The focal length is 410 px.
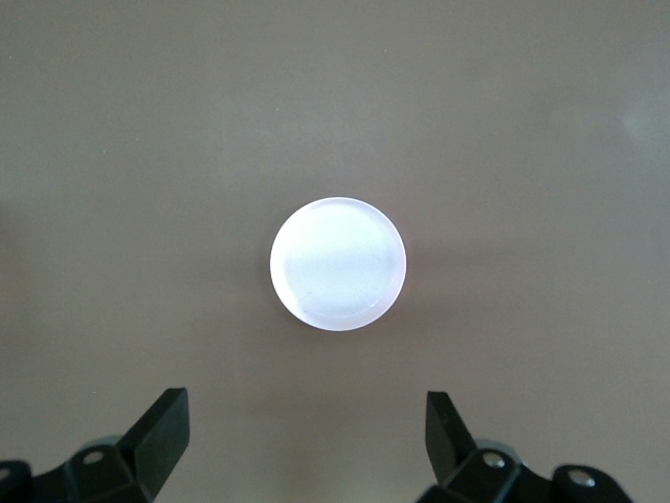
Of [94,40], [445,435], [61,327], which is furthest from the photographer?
[61,327]

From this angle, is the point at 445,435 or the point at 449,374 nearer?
the point at 445,435

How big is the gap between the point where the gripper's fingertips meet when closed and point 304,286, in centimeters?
40.9

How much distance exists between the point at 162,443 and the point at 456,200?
19.69 inches

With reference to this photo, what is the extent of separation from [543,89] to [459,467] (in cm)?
56.2

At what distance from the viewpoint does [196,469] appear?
2.012ft

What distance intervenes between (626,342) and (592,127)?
31.4 cm

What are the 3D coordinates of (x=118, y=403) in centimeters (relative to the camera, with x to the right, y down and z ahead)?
(-32.5, 22.4, 59.7)

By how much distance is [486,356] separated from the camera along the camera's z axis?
590mm

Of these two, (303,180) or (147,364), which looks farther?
(147,364)

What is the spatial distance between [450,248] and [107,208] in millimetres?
479

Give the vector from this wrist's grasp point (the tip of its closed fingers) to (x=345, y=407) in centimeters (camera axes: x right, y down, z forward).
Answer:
(2.3, 16.8, 43.6)

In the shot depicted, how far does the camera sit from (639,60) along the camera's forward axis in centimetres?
53.0

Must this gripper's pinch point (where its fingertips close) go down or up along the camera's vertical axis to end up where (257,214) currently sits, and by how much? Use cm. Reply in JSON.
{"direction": "up", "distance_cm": 11.3}

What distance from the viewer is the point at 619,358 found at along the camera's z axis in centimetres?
59.2

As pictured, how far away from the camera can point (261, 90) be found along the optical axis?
0.533m

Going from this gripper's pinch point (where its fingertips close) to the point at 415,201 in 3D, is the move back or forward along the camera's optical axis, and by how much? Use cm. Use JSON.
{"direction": "forward", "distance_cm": 39.3}

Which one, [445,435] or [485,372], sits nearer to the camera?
[445,435]

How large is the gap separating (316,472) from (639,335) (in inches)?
20.46

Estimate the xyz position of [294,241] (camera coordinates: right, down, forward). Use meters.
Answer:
(-0.059, -0.016, 0.559)

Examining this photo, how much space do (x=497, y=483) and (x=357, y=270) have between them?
1.552 feet

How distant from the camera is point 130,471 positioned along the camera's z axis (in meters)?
0.111

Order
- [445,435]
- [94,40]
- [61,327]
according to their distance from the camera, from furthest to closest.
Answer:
[61,327] → [94,40] → [445,435]

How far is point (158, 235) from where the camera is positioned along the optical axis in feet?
1.840

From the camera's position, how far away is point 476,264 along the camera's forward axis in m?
0.570

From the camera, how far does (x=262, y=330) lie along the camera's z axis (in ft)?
1.912

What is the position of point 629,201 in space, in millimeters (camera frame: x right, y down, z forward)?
(407, -72, 559)
